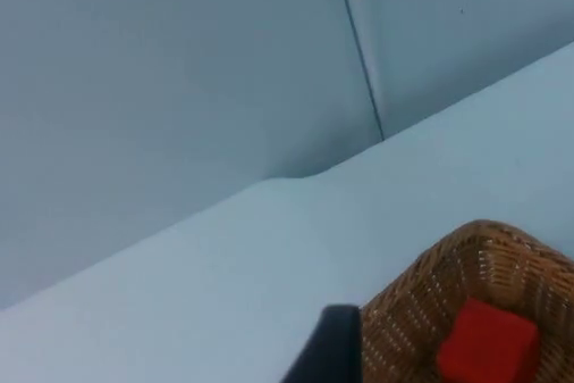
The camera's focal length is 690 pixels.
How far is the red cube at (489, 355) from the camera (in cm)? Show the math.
Actual span: about 6.6 cm
Edges: (448, 336), (534, 377)
Span in the image = sqrt((534 - 448)^2 + (377 - 336)^2) = 95 px
Distance = focal length * actual span / span in the image = 690 * 6.6 / 95 = 47.9 cm
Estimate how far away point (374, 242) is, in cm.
60.6
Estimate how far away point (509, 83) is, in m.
0.722
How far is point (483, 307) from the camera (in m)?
0.469
